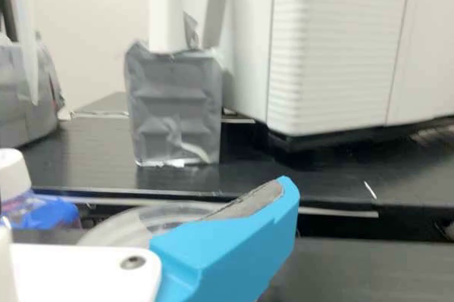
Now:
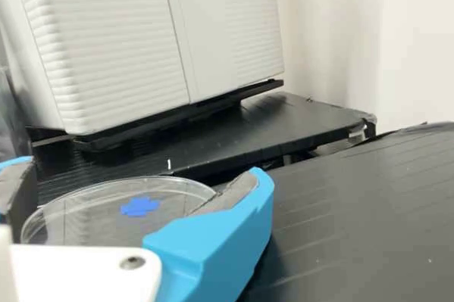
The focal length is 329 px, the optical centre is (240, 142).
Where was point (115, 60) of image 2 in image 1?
[340, 67]
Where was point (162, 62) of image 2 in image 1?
[376, 77]
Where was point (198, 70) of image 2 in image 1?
[403, 91]
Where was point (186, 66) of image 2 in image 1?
[394, 84]
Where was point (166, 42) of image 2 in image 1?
[387, 57]
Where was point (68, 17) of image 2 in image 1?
[318, 17]
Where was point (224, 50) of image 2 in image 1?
[434, 74]
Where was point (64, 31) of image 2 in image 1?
[310, 31]
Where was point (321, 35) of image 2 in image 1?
out of view
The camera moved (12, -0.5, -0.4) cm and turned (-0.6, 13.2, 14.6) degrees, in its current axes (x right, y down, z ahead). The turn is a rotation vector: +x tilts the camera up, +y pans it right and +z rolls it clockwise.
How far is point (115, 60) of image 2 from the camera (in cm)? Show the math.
Match in image 1: (340, 67)
Lens distortion: small
With the camera's turn undone = (340, 67) rotated by (0.6, -13.2, -14.6) degrees = (241, 53)
Parallax in x = 241 − 115 = 126 px
Pixels from centre = 241 − 240 = 1 px
Depth = (focal length × move right − pixels from centre × move ahead) / parallax = (329 × 12 − 1 × (-0.4)) / 126 = (3948 − (-0.4)) / 126 = 3948.4 / 126 = 31.3 cm
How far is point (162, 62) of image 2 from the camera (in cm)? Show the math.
Match in image 1: (376, 77)
Lens distortion: small
With the camera's turn undone = (376, 77) rotated by (0.6, -13.2, -14.6) degrees = (275, 56)
Parallax in x = 275 − 162 = 113 px
Pixels from centre = 275 − 240 = 35 px
Depth = (focal length × move right − pixels from centre × move ahead) / parallax = (329 × 12 − 35 × (-0.4)) / 113 = (3948 − (-14)) / 113 = 3962 / 113 = 35.1 cm
